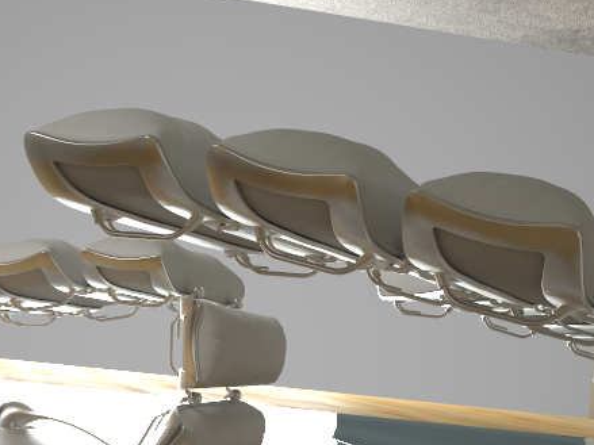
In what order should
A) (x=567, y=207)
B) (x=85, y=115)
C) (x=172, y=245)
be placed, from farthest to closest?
(x=172, y=245), (x=85, y=115), (x=567, y=207)

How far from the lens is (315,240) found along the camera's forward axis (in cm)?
109

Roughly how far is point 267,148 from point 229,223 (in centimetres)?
16

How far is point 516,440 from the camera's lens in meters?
4.49

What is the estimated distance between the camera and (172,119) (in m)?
1.00

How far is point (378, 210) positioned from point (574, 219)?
0.16 m

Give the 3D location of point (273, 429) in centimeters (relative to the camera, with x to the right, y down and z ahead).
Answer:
(-7, 62, 359)

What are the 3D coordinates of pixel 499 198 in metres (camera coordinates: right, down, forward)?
(0.14, -0.02, 0.84)

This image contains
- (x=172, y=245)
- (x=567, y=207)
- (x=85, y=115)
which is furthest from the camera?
(x=172, y=245)

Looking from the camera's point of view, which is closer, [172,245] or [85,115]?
[85,115]

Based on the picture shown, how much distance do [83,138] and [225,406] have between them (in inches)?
43.3

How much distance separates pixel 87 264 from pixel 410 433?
265cm

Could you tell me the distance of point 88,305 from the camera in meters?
2.09

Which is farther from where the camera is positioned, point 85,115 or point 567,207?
point 85,115

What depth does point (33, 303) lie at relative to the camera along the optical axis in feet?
6.19

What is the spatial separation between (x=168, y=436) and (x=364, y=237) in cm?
83

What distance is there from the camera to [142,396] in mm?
4600

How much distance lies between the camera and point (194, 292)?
1785 mm

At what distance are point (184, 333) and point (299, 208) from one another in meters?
0.78

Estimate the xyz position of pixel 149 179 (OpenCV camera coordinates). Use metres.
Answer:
(-0.12, -0.03, 0.95)

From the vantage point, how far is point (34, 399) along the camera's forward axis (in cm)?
372

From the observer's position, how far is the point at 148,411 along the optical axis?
12.3ft
